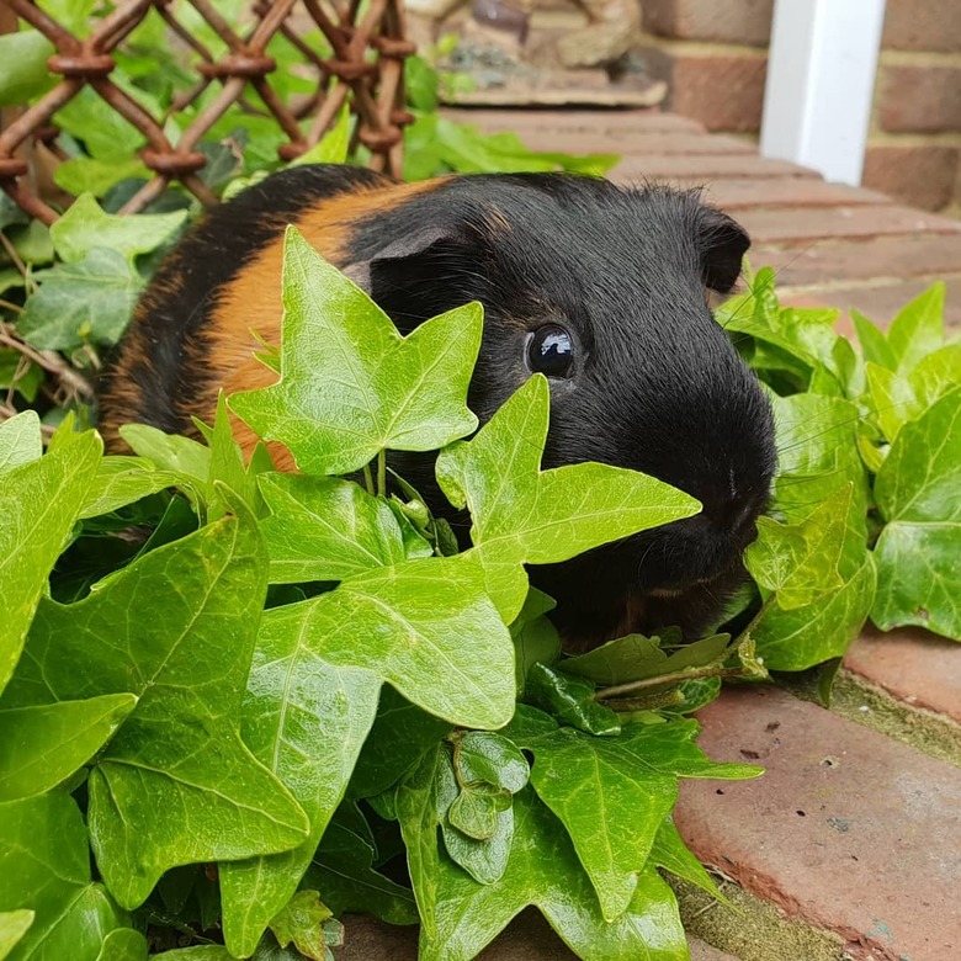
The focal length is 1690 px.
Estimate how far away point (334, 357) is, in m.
0.327
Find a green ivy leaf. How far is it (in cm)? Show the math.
Position in the image: (293, 763)
Endpoints: (249, 952), (301, 605)
Apparent span = √((301 − 249)² + (952 − 605)²) = 351 px
True span ≈ 6.0 cm
Distance from the camera = focal length × true span / apparent span = 1690 × 6.0 / 351 = 28.9 cm
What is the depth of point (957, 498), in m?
0.403
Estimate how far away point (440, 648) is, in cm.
29.0
